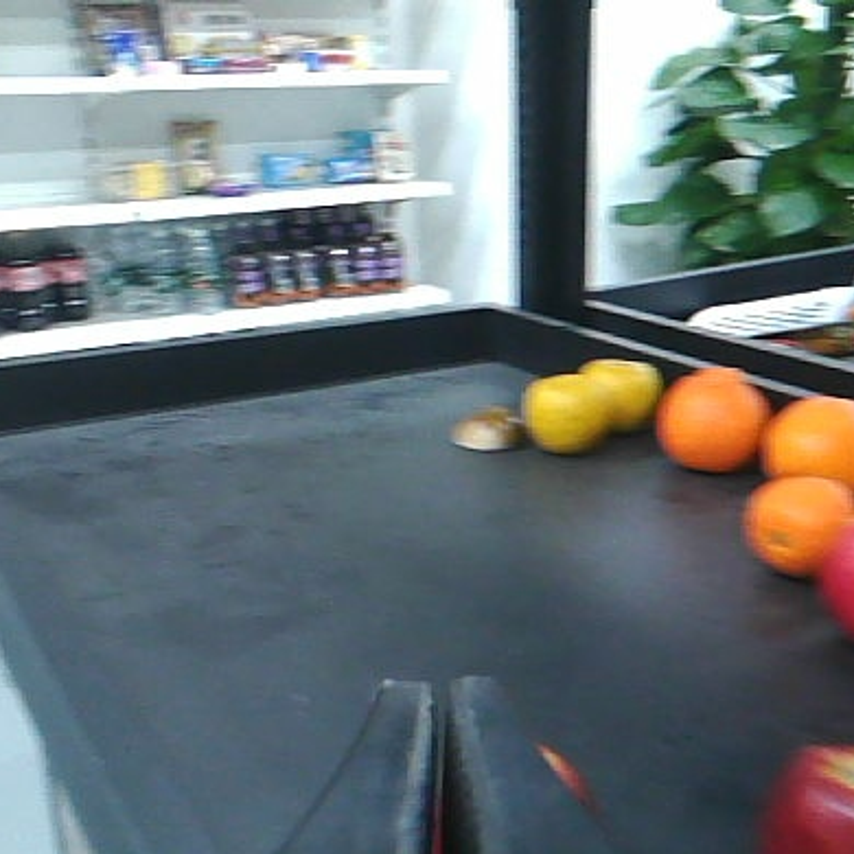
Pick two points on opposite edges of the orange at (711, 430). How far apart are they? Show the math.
Physical size ≈ 9.5 cm
Endpoints: (708, 471), (716, 369)
Size in the image = √((716 − 708)² + (471 − 369)²) = 102 px
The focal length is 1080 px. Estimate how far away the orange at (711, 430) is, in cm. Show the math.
Distance = focal length × physical size / size in the image = 1080 × 9.5 / 102 = 100.6 cm
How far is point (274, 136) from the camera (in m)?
3.095
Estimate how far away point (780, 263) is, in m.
1.651
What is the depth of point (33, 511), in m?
0.934
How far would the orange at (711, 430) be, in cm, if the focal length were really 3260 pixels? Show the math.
Distance = focal length × physical size / size in the image = 3260 × 9.5 / 102 = 303.6 cm
